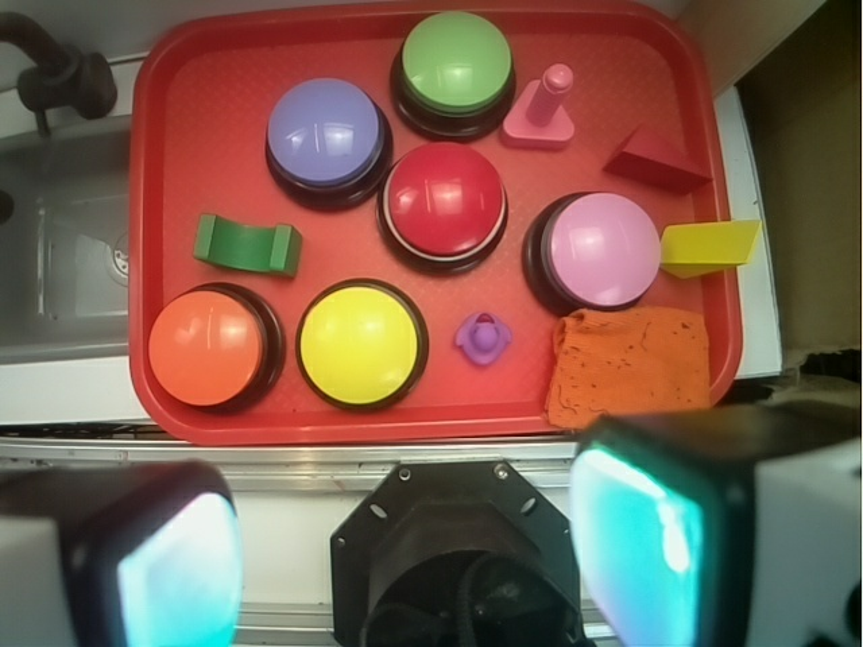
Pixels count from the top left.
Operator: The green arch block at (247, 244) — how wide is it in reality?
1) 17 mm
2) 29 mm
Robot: 2) 29 mm
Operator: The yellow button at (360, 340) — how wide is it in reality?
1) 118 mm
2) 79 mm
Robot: 2) 79 mm
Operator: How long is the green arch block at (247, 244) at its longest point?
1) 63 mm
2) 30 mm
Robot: 1) 63 mm
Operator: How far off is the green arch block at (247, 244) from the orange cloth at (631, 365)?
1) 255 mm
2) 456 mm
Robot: 1) 255 mm
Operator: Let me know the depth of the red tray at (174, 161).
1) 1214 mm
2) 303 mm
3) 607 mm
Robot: 2) 303 mm
